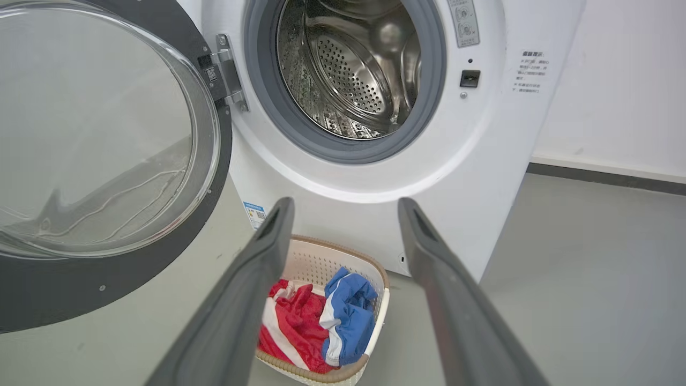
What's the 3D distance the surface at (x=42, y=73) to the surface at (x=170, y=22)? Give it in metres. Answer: Approx. 0.177 meters.
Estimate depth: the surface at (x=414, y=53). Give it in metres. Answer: Approx. 0.673 meters.
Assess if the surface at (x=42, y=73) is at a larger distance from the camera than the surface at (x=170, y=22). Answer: Nope.
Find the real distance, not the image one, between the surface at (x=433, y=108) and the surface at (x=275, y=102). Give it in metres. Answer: Approx. 0.295 meters.
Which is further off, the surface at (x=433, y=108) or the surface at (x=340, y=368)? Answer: The surface at (x=340, y=368).
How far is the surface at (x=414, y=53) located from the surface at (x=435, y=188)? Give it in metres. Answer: Approx. 0.414 meters.
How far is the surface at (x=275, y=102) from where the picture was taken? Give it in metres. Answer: Approx. 0.517 meters.
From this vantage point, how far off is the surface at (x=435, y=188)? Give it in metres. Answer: Approx. 0.450 meters.
